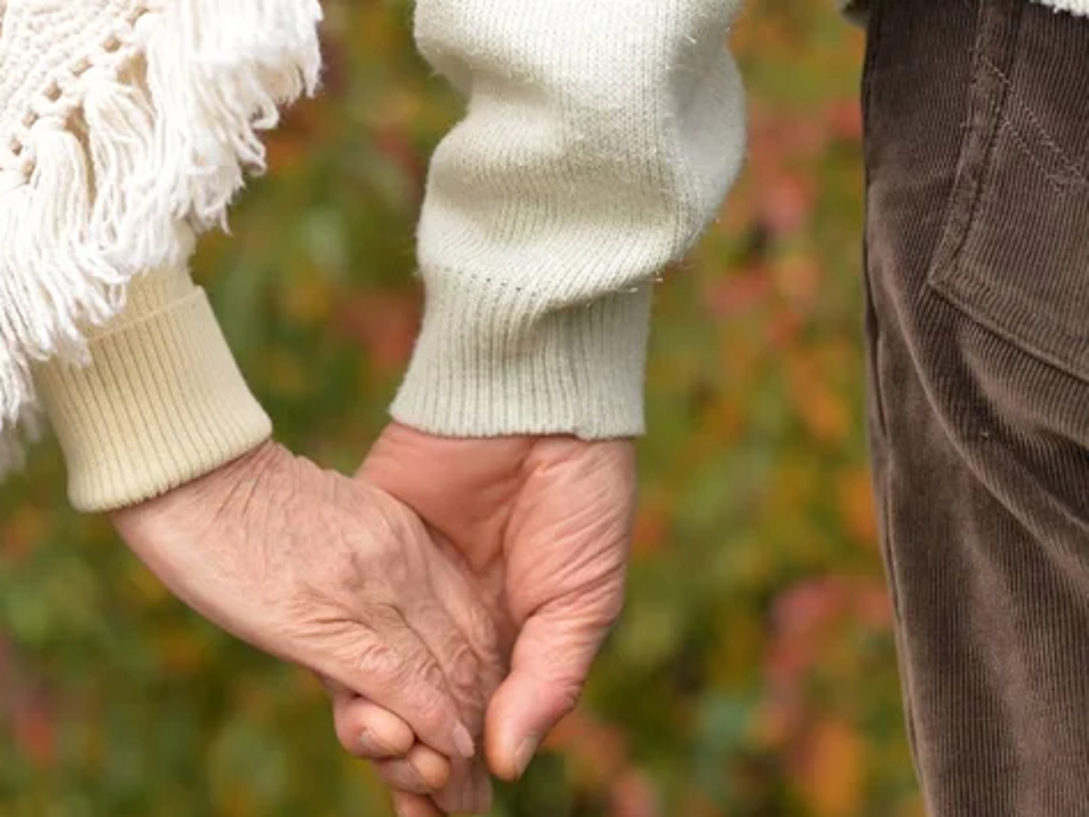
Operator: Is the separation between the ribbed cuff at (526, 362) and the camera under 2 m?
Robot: yes
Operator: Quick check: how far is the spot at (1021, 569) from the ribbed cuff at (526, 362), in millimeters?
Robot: They're about 201 mm apart.
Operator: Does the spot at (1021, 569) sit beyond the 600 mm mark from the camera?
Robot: yes
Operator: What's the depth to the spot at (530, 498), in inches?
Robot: Roughly 44.7 in from the viewpoint.
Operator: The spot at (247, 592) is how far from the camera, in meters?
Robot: Depth: 1.074 m.
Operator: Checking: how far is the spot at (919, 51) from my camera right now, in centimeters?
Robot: About 104.3 cm.
